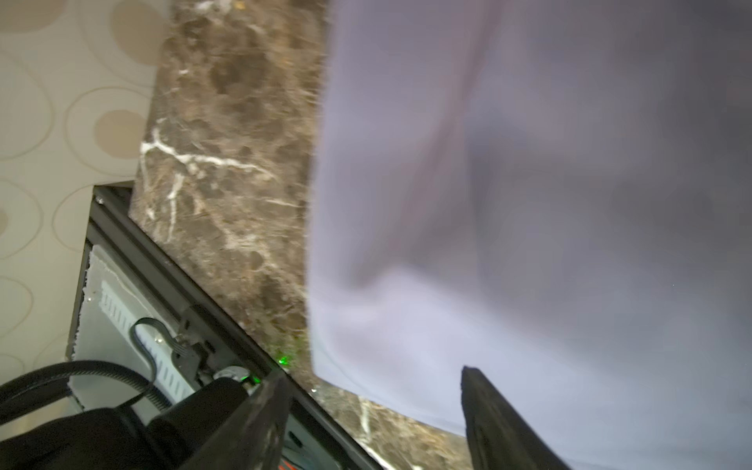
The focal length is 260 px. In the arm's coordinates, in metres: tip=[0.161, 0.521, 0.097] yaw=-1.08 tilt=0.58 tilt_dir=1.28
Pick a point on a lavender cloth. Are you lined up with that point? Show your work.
Lavender cloth: at (531, 229)
Going straight down, the gripper lands at: (429, 310)
Offset right in the image ≈ 0.055 m
Offset up in the image ≈ 0.051 m
Image right, in the arm's axes = (cos(yaw), sin(yaw)) = (cos(-1.08), sin(-1.08)) = (0.471, -0.882)
Image up, in the arm's axes = (-sin(yaw), cos(yaw)) = (0.882, 0.471)
Move = offset right × image right + offset up × image up = 0.055 × (0.471, -0.882) + 0.051 × (0.882, 0.471) = (0.071, -0.024) m
Target = tip + move = (0.161, 0.521) + (0.071, -0.024) = (0.232, 0.497) m
Distance to move = √(0.071² + (-0.024)²) = 0.075 m
Lined up (within 0.02 m)? 0.075 ≥ 0.02, so no
